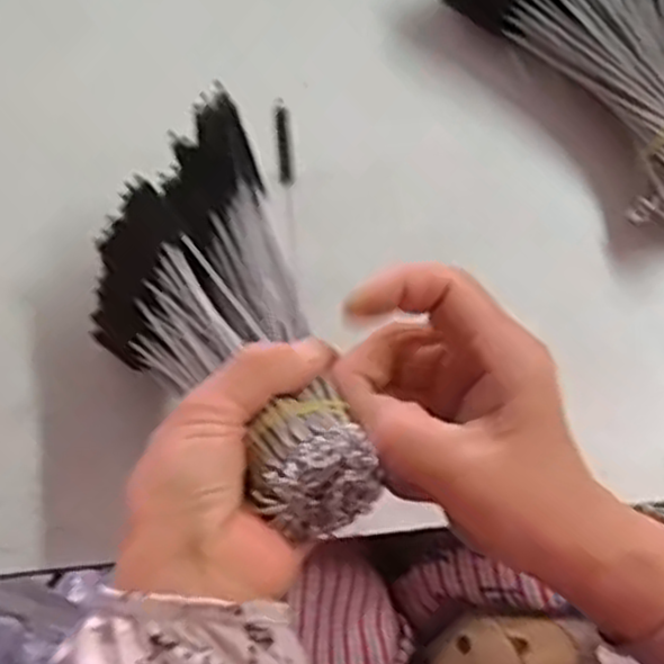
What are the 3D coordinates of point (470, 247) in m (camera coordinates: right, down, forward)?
(0.075, -0.046, 0.492)

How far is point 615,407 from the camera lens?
0.456 meters

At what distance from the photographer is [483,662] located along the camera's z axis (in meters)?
0.438

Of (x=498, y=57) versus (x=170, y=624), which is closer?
(x=170, y=624)

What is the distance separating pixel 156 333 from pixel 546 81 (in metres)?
0.277

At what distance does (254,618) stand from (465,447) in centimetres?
9.0

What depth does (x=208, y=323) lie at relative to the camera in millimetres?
359

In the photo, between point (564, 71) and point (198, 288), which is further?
point (564, 71)

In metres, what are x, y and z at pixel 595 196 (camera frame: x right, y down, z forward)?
(0.142, -0.073, 0.499)

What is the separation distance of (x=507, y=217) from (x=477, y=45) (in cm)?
11.1

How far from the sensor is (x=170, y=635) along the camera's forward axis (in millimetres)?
266

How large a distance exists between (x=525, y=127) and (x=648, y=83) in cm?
6.8

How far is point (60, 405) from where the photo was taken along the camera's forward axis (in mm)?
445

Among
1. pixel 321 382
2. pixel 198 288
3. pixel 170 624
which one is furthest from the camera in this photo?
pixel 198 288

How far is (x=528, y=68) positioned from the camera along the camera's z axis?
1.710ft

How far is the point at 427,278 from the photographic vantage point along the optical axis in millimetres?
317

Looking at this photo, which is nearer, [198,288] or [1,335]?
[198,288]

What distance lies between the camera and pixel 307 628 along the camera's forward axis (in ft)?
1.512

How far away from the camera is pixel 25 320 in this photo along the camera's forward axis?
462 mm

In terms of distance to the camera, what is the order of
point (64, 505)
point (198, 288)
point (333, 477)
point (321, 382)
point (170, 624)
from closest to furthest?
point (170, 624), point (333, 477), point (321, 382), point (198, 288), point (64, 505)

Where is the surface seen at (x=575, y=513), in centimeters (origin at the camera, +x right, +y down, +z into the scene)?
(8.7, 6.6, 32.1)

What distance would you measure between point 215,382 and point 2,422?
0.635 ft
